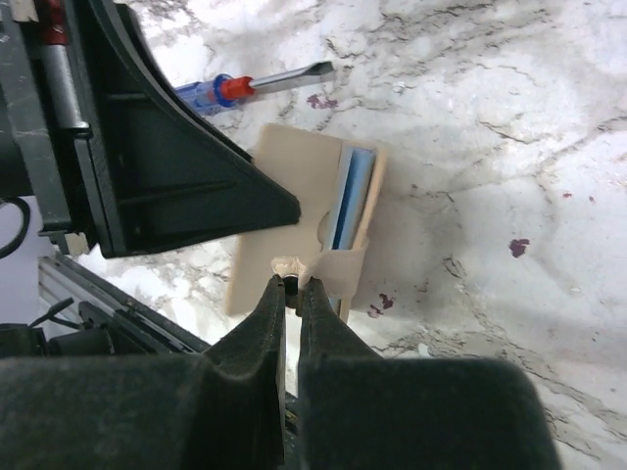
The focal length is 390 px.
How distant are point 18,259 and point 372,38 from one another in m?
0.679

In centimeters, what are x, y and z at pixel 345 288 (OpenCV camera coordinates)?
(1.3, 2.3, 17.5)

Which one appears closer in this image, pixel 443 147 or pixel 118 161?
pixel 118 161

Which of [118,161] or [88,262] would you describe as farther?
[88,262]

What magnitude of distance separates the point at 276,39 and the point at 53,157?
182mm

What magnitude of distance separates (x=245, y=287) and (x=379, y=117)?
0.398 ft

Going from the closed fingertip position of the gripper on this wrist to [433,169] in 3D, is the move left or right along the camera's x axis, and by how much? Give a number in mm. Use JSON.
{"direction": "right", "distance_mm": 67}

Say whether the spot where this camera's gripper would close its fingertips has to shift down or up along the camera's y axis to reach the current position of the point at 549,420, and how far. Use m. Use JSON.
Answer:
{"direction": "down", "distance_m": 0.066}

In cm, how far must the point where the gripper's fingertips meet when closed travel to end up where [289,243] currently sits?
4.3

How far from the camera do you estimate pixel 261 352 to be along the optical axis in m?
0.080

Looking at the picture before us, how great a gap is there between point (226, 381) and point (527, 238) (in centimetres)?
17.3

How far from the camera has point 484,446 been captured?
0.094 feet

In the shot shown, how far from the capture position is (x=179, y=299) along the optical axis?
37.2 cm

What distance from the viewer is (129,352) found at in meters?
0.431

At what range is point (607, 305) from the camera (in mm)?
159

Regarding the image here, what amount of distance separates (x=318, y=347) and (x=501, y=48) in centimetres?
17.0

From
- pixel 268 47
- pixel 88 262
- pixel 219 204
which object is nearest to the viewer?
pixel 219 204

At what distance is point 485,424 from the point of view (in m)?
0.030

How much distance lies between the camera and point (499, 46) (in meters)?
0.178

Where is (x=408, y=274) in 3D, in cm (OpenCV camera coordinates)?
(5.2, 2.1, 21.7)

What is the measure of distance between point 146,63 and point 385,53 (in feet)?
0.413

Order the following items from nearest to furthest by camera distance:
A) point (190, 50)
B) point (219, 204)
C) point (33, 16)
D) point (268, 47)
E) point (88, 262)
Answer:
1. point (33, 16)
2. point (219, 204)
3. point (268, 47)
4. point (190, 50)
5. point (88, 262)

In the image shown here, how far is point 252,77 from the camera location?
28.4 centimetres

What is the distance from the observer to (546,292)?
173 millimetres

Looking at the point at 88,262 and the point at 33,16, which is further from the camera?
the point at 88,262

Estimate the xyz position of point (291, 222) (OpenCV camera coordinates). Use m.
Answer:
(-0.012, -0.007, 0.185)

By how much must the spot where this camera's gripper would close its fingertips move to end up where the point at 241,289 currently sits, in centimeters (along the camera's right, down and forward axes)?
(-3.2, 0.6, 4.3)
